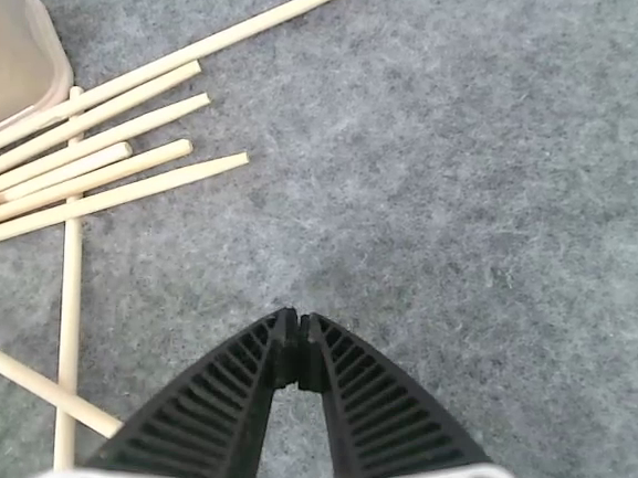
Q: For the log: distance between the basket seen at column 18, row 55 and the spot at column 105, row 23 in centimeters?
A: The direct distance between the basket seen at column 18, row 55 and the spot at column 105, row 23 works out to 4.3 cm.
Q: For the log: distance between the spot at column 72, row 428 and the spot at column 485, row 80 in centimeters?
A: The direct distance between the spot at column 72, row 428 and the spot at column 485, row 80 works out to 18.2 cm.
Q: For the log: distance between the spot at column 58, row 305 and the spot at column 514, row 432 in centimeters?
A: The direct distance between the spot at column 58, row 305 and the spot at column 514, row 432 works out to 15.7 cm.
Q: For the log: distance between the spot at column 519, row 147 and the spot at column 494, row 294 in centimeters?
A: The direct distance between the spot at column 519, row 147 and the spot at column 494, row 294 works out to 5.1 cm.
Q: If I'm looking through this camera, how far away is the basket seen at column 18, row 55 in centimeters?
A: Along the camera's viewing axis, the basket seen at column 18, row 55 is 19.1 cm out.
